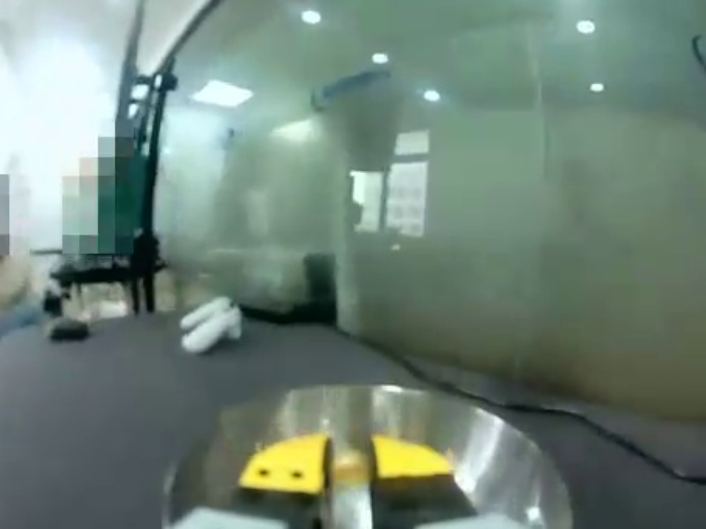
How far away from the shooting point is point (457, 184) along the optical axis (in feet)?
1.663

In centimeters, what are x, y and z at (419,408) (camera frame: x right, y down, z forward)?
(4.6, 9.9, 20.7)

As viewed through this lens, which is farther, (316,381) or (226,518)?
(316,381)

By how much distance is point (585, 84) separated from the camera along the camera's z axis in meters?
0.334

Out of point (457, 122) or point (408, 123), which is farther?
point (408, 123)

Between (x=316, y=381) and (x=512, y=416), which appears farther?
(x=316, y=381)

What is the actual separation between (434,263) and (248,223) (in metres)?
0.643

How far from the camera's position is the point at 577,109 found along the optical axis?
1.152 ft

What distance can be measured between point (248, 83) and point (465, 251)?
0.934 m

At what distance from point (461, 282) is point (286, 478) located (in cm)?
48.7

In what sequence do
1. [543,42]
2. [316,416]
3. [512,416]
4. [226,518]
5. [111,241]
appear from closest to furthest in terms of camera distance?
[226,518] → [316,416] → [512,416] → [543,42] → [111,241]

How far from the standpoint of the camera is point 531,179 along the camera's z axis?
419 millimetres

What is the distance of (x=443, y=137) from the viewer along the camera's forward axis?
51.4 cm

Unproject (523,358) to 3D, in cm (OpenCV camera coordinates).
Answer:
(26.4, 14.1, 44.1)

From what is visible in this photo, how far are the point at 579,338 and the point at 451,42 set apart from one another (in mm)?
534

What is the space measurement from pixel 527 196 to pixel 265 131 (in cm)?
75.7

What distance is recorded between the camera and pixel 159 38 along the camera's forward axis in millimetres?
1679

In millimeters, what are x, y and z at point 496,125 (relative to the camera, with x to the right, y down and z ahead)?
(224, -221, 446)

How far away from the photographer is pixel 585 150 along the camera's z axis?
1.161 feet

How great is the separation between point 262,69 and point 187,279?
94.5 cm

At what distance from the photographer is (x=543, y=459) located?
13.4cm

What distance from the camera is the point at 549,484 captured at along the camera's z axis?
0.117 meters

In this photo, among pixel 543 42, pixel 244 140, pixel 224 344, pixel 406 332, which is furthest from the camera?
pixel 244 140
